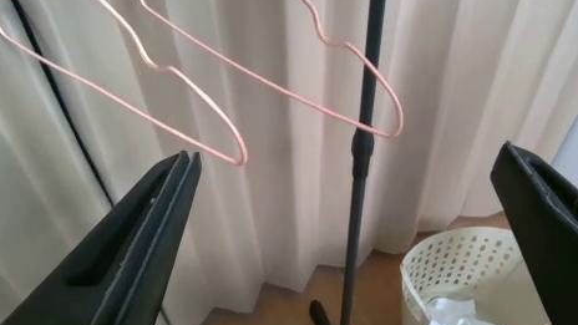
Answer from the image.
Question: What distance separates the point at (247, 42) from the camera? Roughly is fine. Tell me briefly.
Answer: Relative to the camera, the point at (247, 42) sits at a depth of 78 cm.

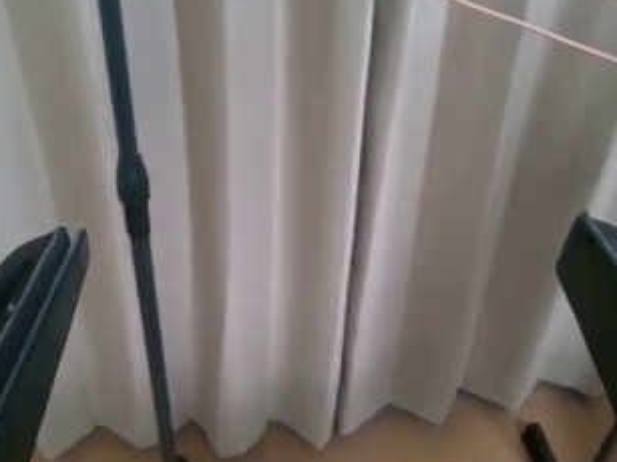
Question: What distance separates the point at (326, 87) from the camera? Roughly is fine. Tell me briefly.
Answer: Relative to the camera, the point at (326, 87) sits at a depth of 95 cm.

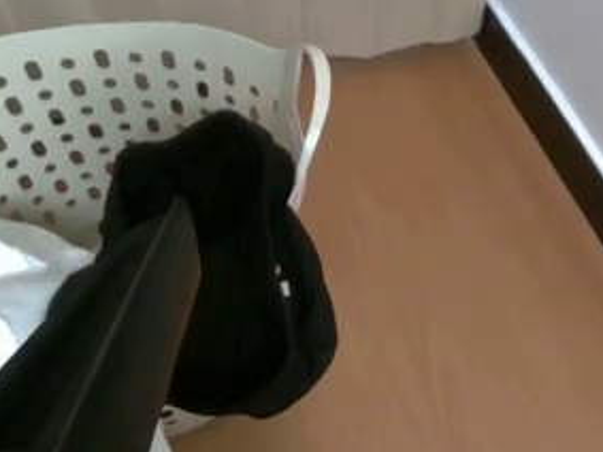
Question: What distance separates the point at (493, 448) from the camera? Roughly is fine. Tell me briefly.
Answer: Relative to the camera, the point at (493, 448) sits at a depth of 79 cm.

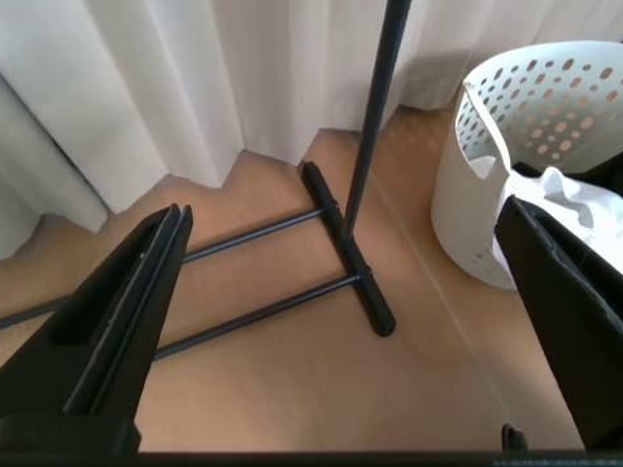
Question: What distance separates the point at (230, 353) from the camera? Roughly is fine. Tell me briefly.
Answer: Relative to the camera, the point at (230, 353) sits at a depth of 80 cm.

